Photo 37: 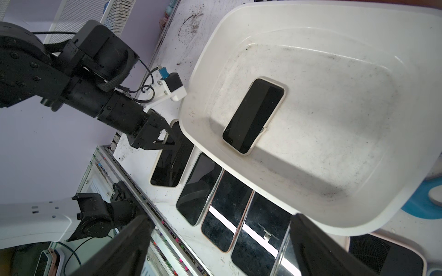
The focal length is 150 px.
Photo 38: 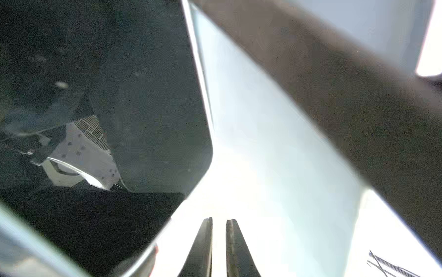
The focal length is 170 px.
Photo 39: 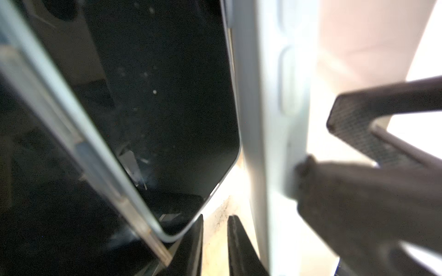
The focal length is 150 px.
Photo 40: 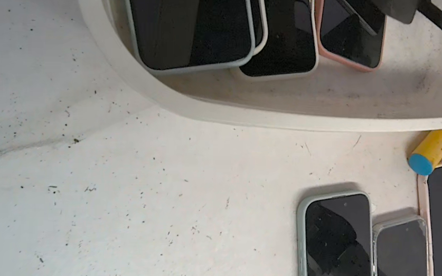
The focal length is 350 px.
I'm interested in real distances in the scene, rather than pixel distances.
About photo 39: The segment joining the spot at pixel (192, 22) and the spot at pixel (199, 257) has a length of 10.2 cm.
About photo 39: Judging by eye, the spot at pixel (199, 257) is 7.7 cm from the camera.
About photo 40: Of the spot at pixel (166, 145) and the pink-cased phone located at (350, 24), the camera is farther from the pink-cased phone located at (350, 24).
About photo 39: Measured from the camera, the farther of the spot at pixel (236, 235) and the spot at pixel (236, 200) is the spot at pixel (236, 200).
